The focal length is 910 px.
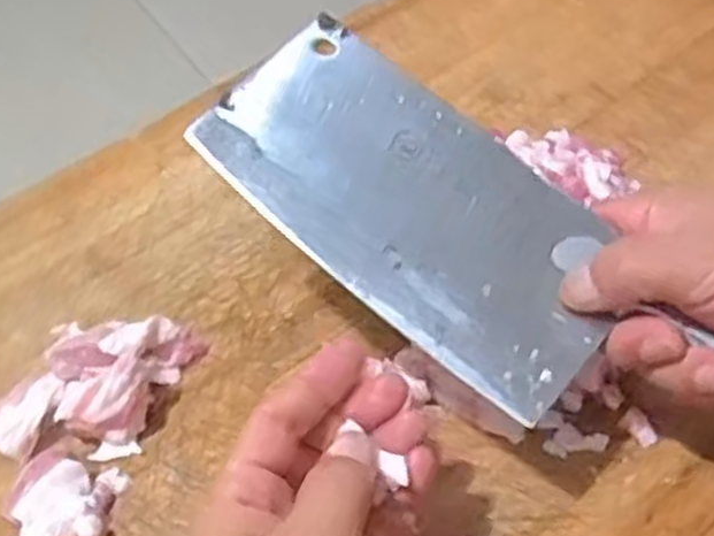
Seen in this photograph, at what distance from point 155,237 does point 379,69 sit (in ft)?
0.548

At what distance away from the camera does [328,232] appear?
358mm

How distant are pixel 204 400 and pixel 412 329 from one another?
12.3cm

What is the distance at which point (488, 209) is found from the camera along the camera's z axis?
365 millimetres

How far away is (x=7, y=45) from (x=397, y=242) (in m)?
1.646

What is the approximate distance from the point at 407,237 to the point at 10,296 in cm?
22.7

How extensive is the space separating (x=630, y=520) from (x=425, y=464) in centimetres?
10.4

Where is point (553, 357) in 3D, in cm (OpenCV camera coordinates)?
(7.3, 3.3, 33.6)

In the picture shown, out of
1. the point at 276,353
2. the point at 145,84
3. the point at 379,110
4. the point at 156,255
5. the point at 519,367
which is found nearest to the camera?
the point at 519,367

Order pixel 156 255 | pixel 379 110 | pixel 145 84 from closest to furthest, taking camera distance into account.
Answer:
pixel 379 110
pixel 156 255
pixel 145 84

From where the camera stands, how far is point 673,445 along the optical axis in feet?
1.266

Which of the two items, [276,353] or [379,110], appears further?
[276,353]

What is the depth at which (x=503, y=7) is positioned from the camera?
58.8 cm

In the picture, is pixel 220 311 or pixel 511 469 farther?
pixel 220 311

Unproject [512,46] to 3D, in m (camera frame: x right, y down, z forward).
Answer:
(0.096, -0.137, 0.560)

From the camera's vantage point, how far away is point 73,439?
1.348ft

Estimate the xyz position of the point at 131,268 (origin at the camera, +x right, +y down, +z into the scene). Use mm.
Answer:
(-115, 0, 474)

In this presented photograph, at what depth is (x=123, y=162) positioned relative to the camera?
0.524 metres

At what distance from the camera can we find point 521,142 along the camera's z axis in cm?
48.4

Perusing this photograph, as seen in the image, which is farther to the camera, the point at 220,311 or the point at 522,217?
the point at 220,311

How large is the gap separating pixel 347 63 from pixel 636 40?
24.9cm

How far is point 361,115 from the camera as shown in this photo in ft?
1.246

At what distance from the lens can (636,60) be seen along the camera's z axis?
540mm
